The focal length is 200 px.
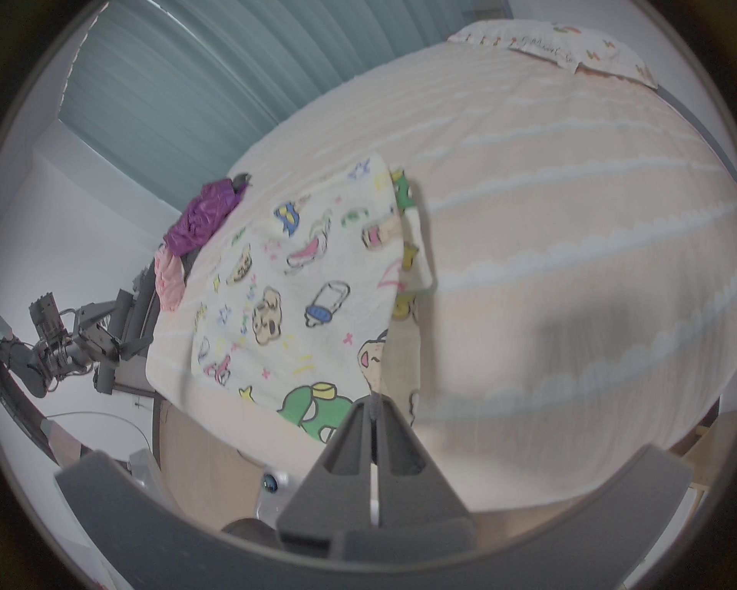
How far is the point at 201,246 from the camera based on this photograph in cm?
51.0

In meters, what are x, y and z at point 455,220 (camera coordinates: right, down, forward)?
(0.068, -0.058, 0.142)

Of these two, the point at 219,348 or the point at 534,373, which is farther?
the point at 219,348

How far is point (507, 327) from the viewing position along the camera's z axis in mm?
100

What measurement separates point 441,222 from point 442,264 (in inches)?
1.55

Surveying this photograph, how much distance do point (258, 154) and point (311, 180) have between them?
0.78m

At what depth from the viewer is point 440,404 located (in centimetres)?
10.2

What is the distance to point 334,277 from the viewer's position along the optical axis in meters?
0.13

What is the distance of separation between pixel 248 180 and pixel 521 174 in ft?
2.42

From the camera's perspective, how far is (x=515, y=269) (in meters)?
0.11

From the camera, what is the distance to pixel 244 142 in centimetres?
119.1

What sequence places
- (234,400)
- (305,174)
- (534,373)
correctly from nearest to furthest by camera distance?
(534,373) < (234,400) < (305,174)

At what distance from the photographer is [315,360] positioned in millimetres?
113

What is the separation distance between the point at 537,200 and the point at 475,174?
6.0 centimetres

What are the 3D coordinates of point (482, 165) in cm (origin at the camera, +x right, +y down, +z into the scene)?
(10.6, -12.0, 14.8)

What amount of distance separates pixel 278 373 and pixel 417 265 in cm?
11.7

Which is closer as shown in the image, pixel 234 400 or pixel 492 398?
pixel 492 398

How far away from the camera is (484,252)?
4.82 inches

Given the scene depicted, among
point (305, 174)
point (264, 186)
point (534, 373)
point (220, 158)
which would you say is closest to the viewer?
point (534, 373)

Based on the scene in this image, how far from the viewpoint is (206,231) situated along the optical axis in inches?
18.41

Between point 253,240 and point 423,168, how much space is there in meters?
0.20

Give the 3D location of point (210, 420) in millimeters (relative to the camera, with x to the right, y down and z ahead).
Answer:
(-214, 169, 196)

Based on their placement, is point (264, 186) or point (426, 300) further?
point (264, 186)
